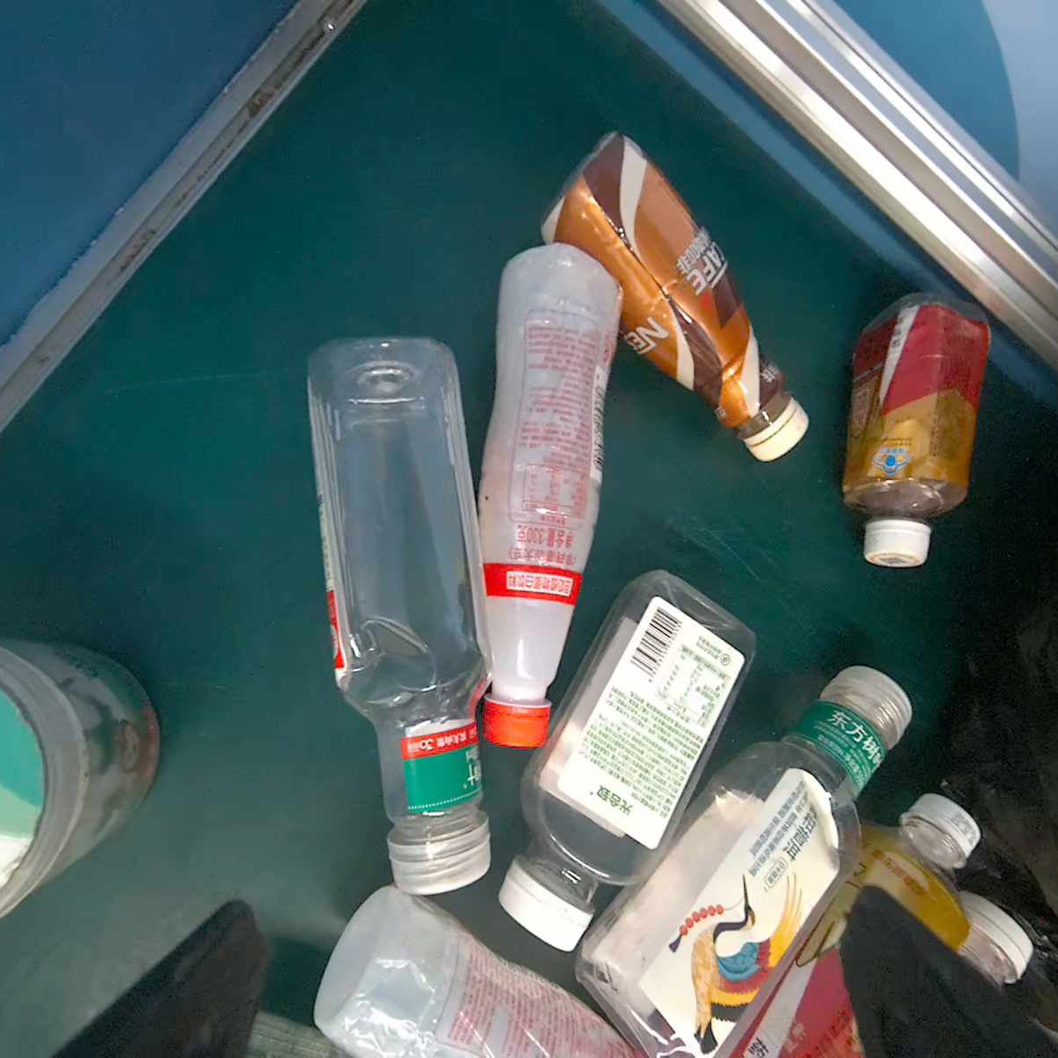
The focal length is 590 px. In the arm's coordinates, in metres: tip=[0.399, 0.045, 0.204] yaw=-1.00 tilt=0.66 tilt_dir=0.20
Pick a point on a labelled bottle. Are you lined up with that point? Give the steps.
Labelled bottle: at (400, 545)
Where the gripper would land if it went straight down: (441, 764)
Error right in the picture ≈ -0.018 m
Error up in the picture ≈ 0.077 m
Picture right, in the arm's axes = (cos(yaw), sin(yaw)) = (cos(-1.00), sin(-1.00)) = (0.540, -0.841)
Picture up, in the arm's axes = (-sin(yaw), cos(yaw)) = (0.841, 0.540)
Move = error right × picture right + error up × picture up = -0.018 × (0.540, -0.841) + 0.077 × (0.841, 0.540) = (0.055, 0.057) m
New position = tip + move = (0.399, 0.045) + (0.055, 0.057) = (0.454, 0.102) m
Distance to move = √(0.055² + 0.057²) = 0.079 m
Lined up (within 0.02 m)? 0.079 ≥ 0.02, so no
